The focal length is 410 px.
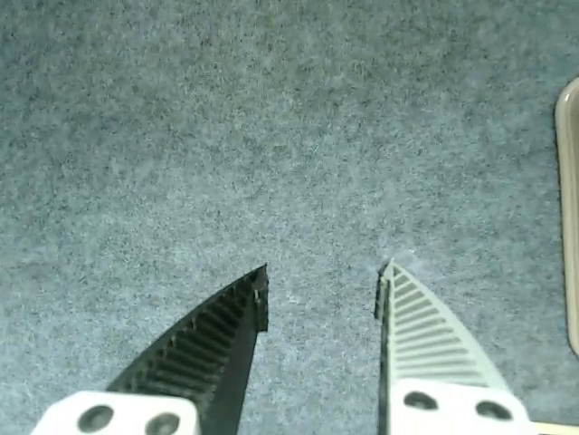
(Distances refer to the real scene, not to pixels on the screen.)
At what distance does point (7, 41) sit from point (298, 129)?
171 mm

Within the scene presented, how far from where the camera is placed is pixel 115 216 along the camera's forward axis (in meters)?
0.230

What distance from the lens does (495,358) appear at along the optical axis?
0.696ft

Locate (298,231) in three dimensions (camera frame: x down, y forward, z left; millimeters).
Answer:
(8, 217, -4)

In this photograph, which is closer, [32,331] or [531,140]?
[531,140]

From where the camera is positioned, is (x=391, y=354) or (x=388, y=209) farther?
(x=388, y=209)

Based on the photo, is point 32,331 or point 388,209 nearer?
point 388,209

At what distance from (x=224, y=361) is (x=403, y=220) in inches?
5.50

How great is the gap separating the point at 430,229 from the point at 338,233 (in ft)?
0.151

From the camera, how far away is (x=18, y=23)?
22.4cm

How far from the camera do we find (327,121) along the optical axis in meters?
0.208

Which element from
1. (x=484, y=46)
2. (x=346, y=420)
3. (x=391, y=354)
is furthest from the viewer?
(x=346, y=420)

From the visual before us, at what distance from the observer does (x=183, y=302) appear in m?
0.231

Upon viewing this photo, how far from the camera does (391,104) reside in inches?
7.98

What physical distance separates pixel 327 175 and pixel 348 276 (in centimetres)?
5.5

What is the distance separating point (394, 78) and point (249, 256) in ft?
0.386

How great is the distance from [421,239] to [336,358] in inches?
3.09

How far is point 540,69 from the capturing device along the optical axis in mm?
192

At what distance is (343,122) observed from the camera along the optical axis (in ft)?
0.679

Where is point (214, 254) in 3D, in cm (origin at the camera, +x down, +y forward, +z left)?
(2.0, 22.5, 4.1)

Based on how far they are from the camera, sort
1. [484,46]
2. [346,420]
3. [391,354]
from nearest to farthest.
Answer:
1. [391,354]
2. [484,46]
3. [346,420]

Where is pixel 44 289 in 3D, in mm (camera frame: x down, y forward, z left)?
(43, 242, 144)

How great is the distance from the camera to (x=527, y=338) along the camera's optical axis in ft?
0.684
